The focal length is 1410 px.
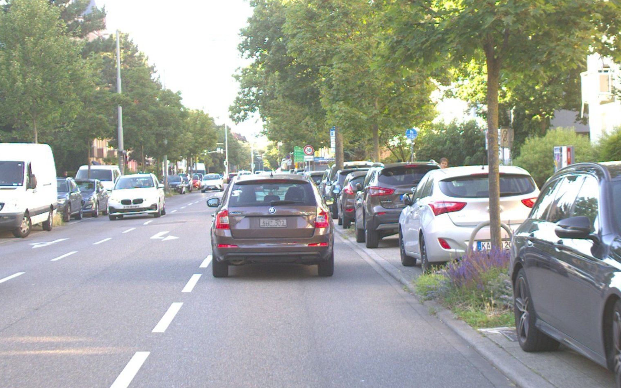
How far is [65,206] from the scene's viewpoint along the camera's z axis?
141ft

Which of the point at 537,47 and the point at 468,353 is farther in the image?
the point at 537,47

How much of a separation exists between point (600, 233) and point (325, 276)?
1076cm

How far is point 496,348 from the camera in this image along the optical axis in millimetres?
11584

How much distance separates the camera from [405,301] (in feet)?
52.9

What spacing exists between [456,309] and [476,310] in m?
0.54

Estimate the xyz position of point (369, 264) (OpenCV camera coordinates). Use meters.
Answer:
(0.91, 1.09, 21.74)

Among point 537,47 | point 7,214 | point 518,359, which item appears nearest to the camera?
point 518,359

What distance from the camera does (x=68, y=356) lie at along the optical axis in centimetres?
1156

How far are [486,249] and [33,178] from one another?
74.3 feet

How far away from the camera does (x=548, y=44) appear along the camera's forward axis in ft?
52.4

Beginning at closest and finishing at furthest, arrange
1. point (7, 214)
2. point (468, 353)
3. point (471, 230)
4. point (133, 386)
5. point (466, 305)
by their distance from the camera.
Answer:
point (133, 386)
point (468, 353)
point (466, 305)
point (471, 230)
point (7, 214)

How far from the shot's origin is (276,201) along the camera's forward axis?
18678 mm

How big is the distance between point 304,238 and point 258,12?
3177 centimetres

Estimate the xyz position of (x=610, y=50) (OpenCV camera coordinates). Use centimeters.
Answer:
(377, -179, 1774)

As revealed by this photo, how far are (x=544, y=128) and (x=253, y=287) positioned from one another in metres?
48.8

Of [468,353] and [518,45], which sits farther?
[518,45]

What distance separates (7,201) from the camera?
1469 inches

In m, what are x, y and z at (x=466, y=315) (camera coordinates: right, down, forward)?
(1.58, 1.22, 14.32)

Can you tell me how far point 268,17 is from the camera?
49800 millimetres

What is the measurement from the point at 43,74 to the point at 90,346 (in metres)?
32.9

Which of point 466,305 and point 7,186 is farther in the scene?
point 7,186

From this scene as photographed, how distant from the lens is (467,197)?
18303 millimetres
